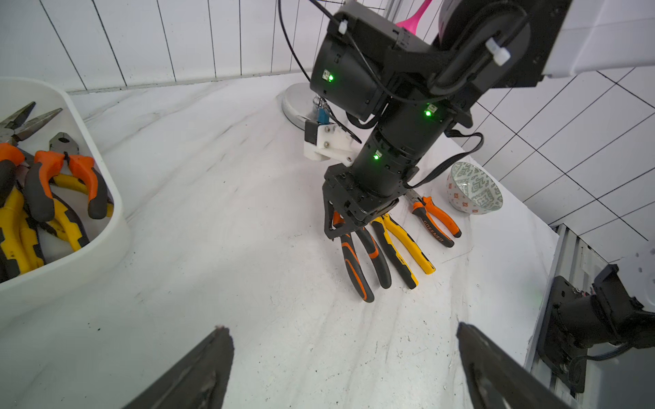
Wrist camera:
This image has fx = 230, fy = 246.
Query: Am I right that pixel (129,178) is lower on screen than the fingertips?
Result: No.
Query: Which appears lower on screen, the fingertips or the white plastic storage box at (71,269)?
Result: The fingertips.
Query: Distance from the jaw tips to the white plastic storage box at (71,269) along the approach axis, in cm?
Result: 8.5 cm.
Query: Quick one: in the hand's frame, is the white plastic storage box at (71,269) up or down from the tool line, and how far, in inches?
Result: 1.6 in down.
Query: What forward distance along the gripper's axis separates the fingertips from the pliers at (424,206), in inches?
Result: 12.6 in.
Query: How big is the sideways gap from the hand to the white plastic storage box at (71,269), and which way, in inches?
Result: 8.7 in left.
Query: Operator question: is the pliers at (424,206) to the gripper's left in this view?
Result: No.
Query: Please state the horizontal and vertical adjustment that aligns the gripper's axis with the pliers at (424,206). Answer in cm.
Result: 16.0 cm right, 10.8 cm down.
